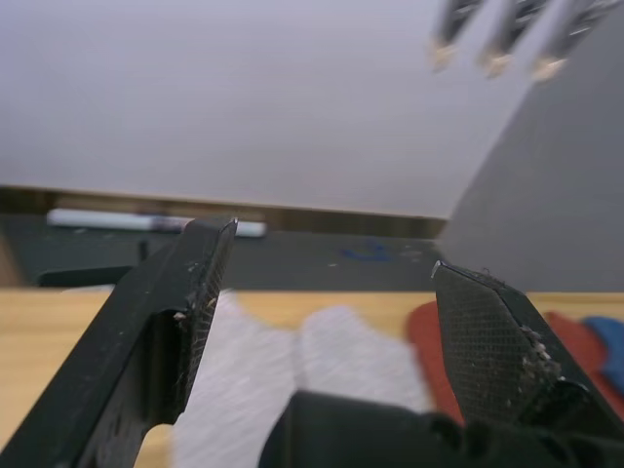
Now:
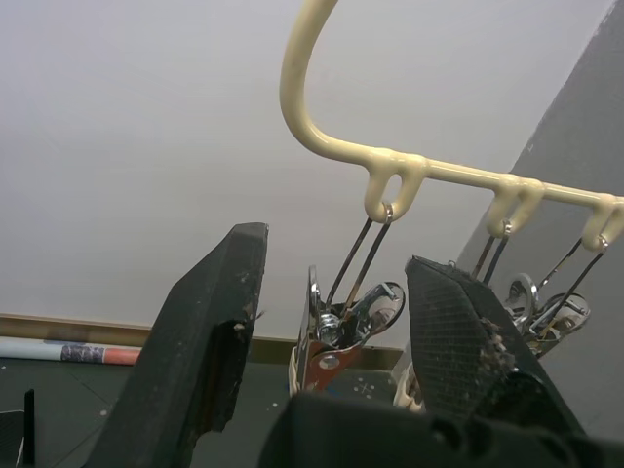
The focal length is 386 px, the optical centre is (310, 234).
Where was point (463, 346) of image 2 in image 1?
on the gripper
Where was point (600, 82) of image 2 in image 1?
out of view
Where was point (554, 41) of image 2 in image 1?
out of view
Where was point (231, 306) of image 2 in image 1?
on the gripper
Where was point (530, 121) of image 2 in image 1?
out of view
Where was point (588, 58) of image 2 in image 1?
out of view
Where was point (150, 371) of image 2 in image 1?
on the gripper
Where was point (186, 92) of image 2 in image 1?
out of view
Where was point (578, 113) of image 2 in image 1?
out of view
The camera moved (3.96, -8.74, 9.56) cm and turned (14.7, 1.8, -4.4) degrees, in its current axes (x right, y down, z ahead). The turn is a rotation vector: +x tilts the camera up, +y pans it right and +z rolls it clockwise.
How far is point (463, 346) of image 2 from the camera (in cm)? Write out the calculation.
Match in image 1: it moves with the camera, so can't triangulate
Depth by eye ≈ 7.1 cm
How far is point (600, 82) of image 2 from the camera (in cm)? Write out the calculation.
Match in image 1: out of view, so can't triangulate
Depth by eye ≈ 65.7 cm
